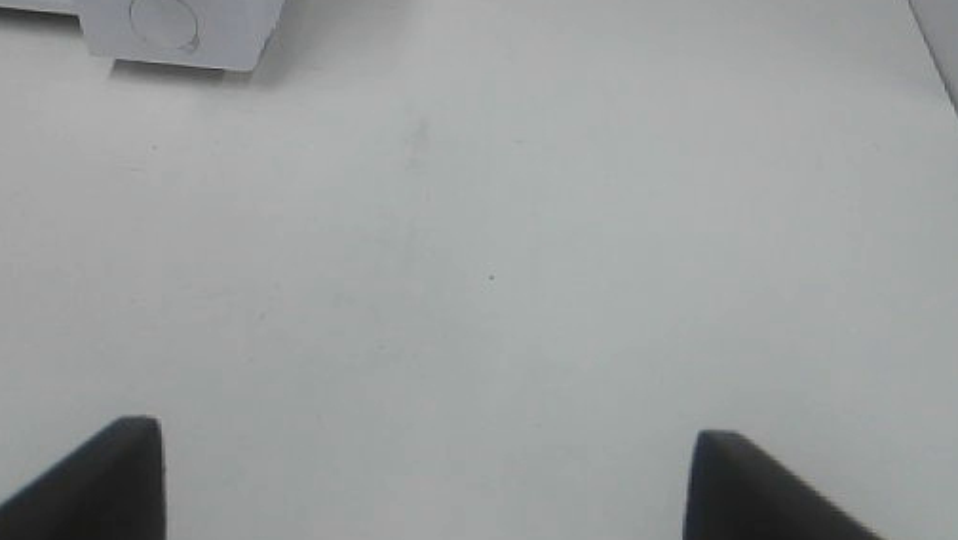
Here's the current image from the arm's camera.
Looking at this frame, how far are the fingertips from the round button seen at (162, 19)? 418 mm.
